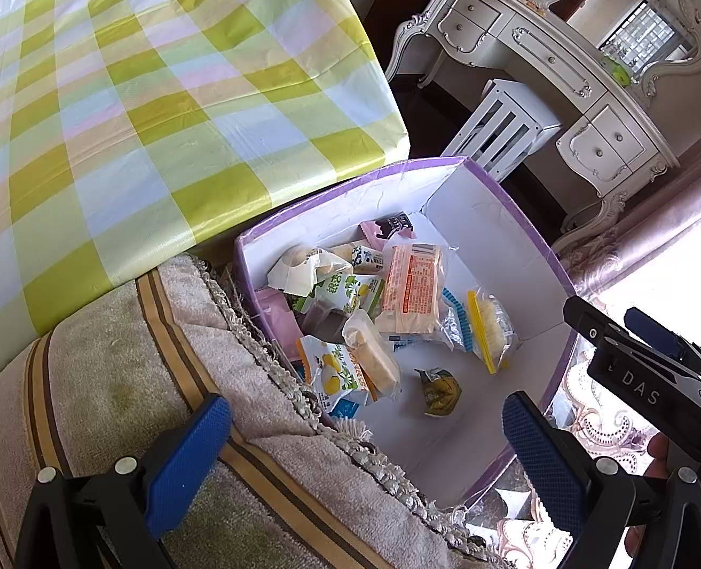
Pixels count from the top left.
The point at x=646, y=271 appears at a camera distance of 0.790 metres.
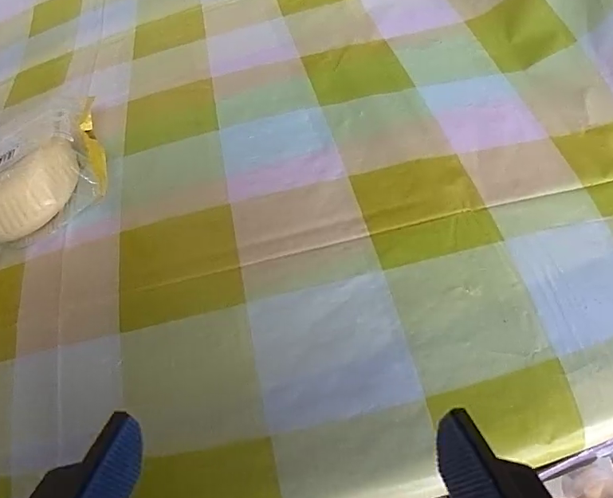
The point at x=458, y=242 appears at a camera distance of 0.204 metres.
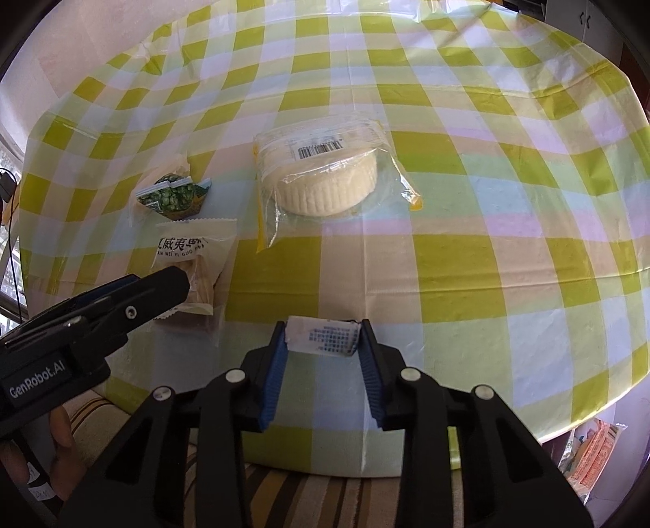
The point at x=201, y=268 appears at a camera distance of 0.132 metres.
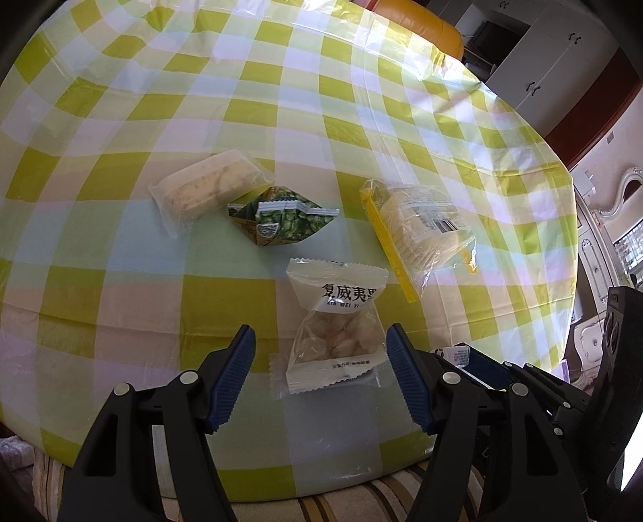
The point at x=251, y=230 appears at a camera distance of 0.150 metres.
